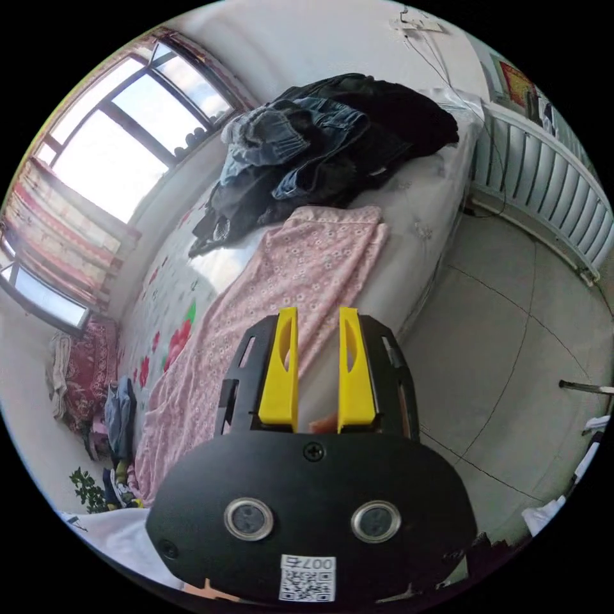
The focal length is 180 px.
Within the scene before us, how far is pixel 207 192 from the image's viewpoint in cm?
110.5

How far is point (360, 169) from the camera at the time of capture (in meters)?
0.268

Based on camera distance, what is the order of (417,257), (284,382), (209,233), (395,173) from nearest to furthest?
(284,382)
(417,257)
(395,173)
(209,233)

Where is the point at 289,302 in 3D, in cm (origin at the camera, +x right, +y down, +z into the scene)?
(-3.0, -1.7, 27.0)

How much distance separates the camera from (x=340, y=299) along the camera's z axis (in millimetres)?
240

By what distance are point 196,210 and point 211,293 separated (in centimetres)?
105.4

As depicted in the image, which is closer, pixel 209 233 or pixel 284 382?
pixel 284 382

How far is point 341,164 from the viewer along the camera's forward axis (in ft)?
0.794

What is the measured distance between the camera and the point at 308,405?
0.210m

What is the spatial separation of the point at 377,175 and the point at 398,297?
0.843ft

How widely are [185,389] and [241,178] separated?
0.558 metres

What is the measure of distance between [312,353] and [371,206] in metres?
0.265

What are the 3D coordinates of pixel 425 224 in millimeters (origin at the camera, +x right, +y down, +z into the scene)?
(181, -138, 225)

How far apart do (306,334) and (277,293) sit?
9.3 centimetres

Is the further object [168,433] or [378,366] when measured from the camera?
[168,433]

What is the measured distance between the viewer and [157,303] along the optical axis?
67.6 cm

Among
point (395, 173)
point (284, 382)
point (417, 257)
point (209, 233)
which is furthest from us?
point (209, 233)

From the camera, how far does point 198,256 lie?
0.569m

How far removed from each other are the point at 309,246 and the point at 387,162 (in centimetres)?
24.5

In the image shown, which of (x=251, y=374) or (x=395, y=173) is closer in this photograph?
(x=251, y=374)

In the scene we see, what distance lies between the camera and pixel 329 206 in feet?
0.987

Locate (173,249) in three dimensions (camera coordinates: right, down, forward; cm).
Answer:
(-86.3, -40.5, 89.9)

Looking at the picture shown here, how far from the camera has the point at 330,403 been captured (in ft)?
0.676
